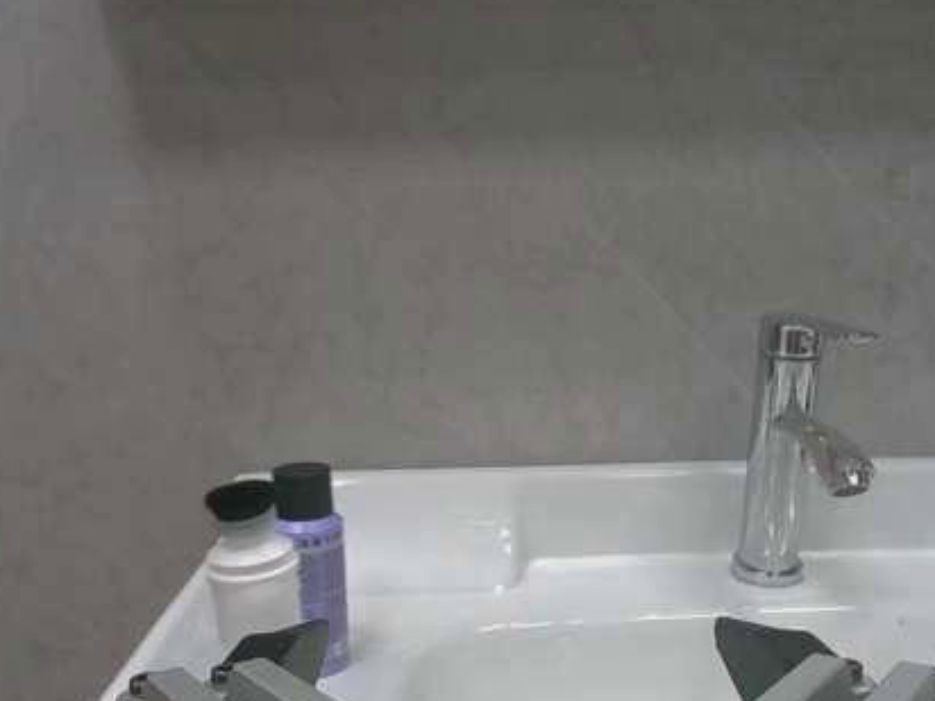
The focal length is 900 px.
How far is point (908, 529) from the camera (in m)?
0.68
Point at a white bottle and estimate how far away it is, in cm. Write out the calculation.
Pixel: (250, 559)
Endpoints: (208, 570), (295, 555)
Size in pixels = sqrt((295 - 208)^2 + (570 - 555)^2) = 88 px
Actual size ≈ 3.7 cm
Depth = focal length * actual size / size in pixels = 900 * 3.7 / 88 = 37.8 cm
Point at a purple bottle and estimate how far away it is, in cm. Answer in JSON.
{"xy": [309, 522], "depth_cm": 49.9}
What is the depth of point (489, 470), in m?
0.68
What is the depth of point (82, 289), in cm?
65.5
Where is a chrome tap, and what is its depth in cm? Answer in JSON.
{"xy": [788, 438], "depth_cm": 60.7}
